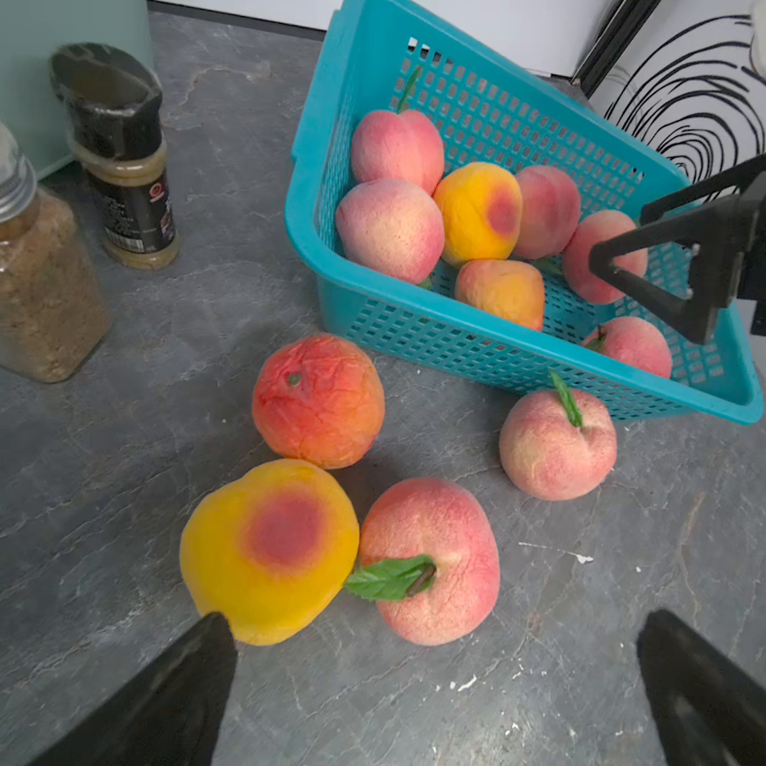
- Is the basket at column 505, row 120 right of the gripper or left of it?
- right
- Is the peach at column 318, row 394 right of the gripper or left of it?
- left
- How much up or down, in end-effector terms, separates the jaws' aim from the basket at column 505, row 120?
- Around 114 millimeters up, I think.
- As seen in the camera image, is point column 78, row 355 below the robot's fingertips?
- No.
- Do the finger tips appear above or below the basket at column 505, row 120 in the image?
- The finger tips appear below the basket at column 505, row 120 in the image.
